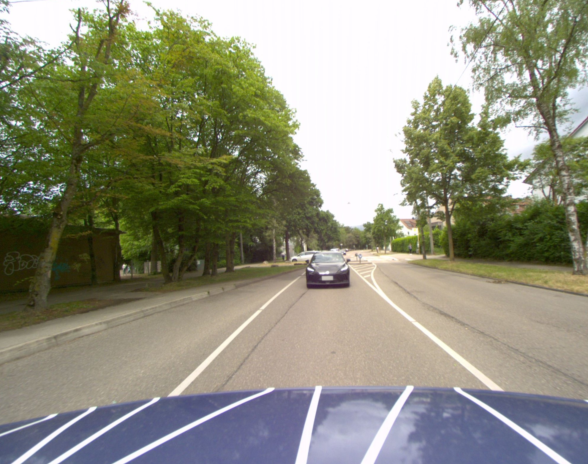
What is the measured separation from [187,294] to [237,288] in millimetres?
1963

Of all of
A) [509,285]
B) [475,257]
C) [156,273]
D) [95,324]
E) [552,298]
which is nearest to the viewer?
[95,324]

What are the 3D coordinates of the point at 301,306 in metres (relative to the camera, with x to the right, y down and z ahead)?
(0.27, 2.23, 7.88)

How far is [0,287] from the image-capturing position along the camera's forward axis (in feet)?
48.7

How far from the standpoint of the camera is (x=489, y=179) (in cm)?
1739

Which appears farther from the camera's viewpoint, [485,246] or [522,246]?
[485,246]

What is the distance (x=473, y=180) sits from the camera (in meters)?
18.0

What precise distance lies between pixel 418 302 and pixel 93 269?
18.7m

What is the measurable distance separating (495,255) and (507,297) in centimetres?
1329

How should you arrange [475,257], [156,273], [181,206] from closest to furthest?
[181,206]
[475,257]
[156,273]

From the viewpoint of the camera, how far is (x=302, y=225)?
3846 centimetres

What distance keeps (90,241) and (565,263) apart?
2667 centimetres

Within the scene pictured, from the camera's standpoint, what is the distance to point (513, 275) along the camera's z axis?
34.5 ft

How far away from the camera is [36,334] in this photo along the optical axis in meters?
6.21

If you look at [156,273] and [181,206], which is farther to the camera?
[156,273]

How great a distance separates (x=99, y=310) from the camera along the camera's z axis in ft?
30.6

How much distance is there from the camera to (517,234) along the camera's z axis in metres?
15.9

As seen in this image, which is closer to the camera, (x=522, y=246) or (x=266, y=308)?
(x=266, y=308)

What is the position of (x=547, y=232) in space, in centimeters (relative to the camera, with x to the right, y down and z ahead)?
(1371, 1, 1332)

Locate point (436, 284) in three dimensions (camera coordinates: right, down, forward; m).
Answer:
(6.17, 2.24, 10.90)

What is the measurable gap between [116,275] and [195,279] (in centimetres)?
747

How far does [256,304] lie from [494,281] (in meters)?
10.1

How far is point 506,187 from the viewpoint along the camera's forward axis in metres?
16.5
